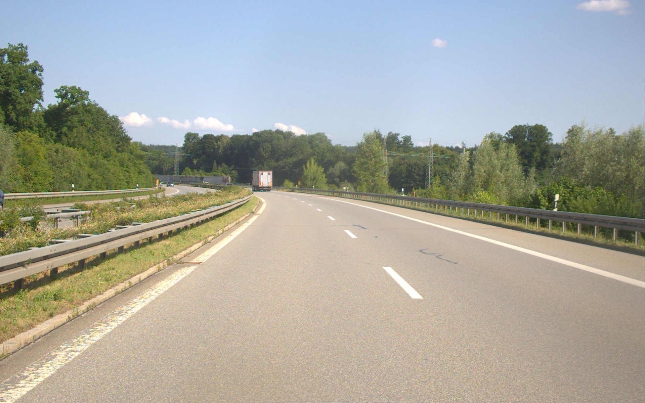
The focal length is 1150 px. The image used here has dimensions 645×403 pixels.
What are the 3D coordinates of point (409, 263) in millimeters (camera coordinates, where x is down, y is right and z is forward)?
(1282, 1743, 22566)

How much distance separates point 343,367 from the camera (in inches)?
382

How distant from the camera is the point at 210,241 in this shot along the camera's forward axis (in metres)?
29.6

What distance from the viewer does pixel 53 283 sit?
15326 millimetres

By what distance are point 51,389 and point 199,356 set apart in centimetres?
188

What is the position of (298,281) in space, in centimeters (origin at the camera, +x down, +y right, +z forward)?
(133, -35, 1820)

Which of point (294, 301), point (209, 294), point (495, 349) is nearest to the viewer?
point (495, 349)

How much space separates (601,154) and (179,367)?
49.5 metres

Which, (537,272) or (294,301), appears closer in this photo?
(294,301)

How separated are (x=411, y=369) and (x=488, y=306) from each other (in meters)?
5.20

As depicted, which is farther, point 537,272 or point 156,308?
point 537,272

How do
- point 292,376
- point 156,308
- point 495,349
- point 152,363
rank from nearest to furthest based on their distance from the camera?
point 292,376
point 152,363
point 495,349
point 156,308

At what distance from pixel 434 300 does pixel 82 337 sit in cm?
552

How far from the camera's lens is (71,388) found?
8.59 metres

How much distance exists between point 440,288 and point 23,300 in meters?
6.51

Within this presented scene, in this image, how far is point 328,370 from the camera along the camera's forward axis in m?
9.44

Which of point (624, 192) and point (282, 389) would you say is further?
point (624, 192)

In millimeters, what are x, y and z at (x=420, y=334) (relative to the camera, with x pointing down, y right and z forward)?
(1400, 1026, 11825)

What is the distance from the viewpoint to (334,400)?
8.22 m

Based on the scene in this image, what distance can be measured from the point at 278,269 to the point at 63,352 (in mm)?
10631

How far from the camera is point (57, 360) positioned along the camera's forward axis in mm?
9915

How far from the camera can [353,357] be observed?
1032 centimetres

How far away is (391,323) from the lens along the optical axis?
12.7m
